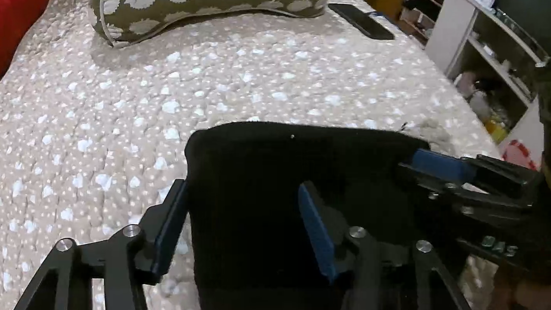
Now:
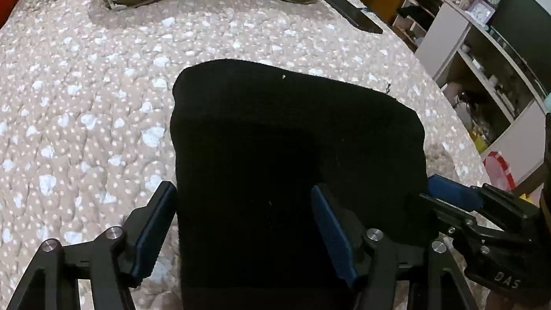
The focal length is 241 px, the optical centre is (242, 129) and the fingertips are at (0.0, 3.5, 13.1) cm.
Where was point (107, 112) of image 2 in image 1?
[121, 170]
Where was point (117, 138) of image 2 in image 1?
[135, 197]
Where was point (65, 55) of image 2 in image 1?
[72, 104]
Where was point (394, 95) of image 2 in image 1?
[414, 113]
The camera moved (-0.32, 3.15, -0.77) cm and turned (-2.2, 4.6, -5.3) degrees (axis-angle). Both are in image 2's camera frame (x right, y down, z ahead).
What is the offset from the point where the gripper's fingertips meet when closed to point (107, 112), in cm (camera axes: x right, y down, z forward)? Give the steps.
In image 1: (121, 170)
Lens distortion: too large to triangulate
Estimated depth ≈ 17.9 cm
Right of the camera ≈ -11.4 cm
Down from the camera ≈ -1.5 cm
Offset = (right, down, depth) - fingertips = (-11.4, -1.5, 17.9) - (0.0, 3.5, 13.1) = (-11.4, -5.0, 4.8) cm
Is that point where the fingertips would close? no
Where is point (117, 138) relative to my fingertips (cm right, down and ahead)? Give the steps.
In image 1: (135, 197)
Lens distortion: too large to triangulate
Estimated depth ≈ 16.8 cm
Right of the camera ≈ -9.7 cm
Down from the camera ≈ 0.6 cm
Offset = (right, down, depth) - fingertips = (-9.7, 0.6, 16.8) - (0.0, 3.5, 13.1) = (-9.7, -2.9, 3.7) cm
Is that point where the fingertips would close? no
